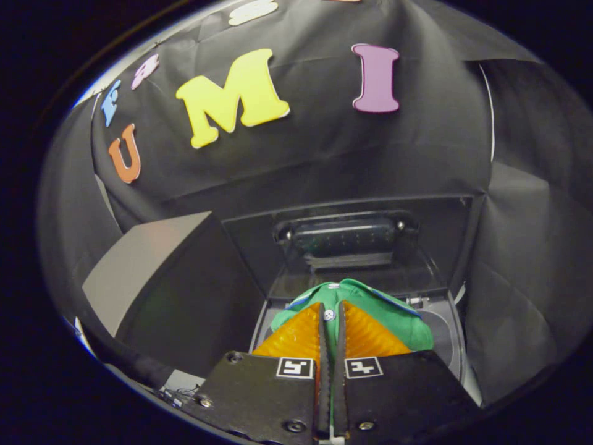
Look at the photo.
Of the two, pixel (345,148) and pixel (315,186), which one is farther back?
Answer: Pixel (315,186).
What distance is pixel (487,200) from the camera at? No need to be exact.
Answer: 390 mm.
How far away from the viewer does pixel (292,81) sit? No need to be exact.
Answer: 415 mm.
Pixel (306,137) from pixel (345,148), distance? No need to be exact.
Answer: 118 mm.
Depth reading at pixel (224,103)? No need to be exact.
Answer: 458 mm.
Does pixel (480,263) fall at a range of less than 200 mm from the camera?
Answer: No.
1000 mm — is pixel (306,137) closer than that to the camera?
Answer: Yes.
